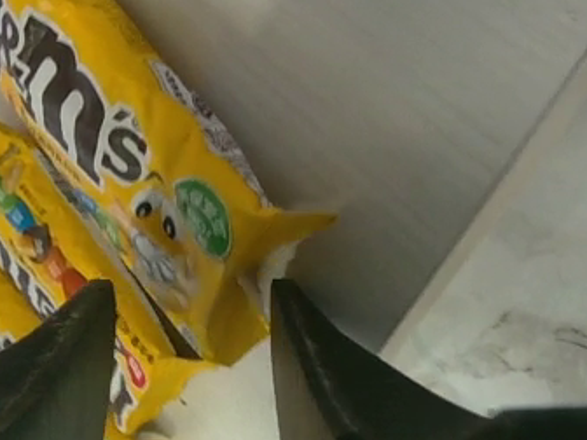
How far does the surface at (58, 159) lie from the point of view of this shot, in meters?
About 0.160 meters.
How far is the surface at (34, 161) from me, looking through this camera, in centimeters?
20.3 centimeters from the camera.
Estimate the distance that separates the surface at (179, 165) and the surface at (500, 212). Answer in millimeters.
Best guess: 56 millimeters.
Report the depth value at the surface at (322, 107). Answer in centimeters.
Roughly 12.3 centimeters from the viewpoint.
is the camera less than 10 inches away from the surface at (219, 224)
yes
